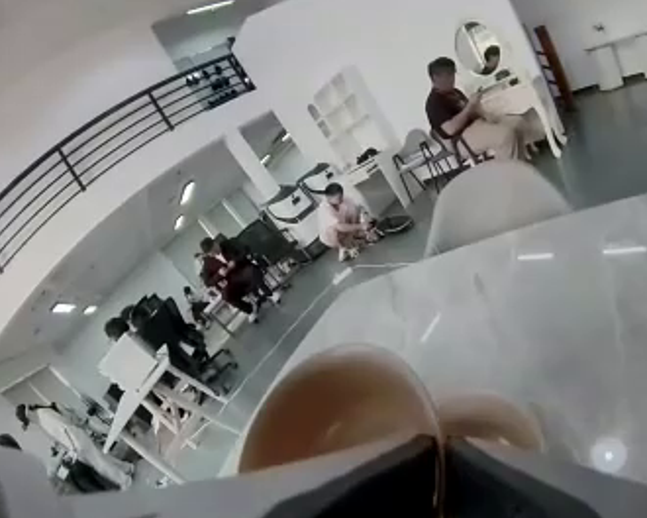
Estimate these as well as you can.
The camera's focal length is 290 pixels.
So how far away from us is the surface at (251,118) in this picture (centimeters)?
525.1cm
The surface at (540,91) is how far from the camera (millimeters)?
2170mm
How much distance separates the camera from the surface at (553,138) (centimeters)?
218.6cm
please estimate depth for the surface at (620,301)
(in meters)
0.187m
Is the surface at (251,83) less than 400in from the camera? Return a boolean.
true
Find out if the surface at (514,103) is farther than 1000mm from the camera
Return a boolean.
true
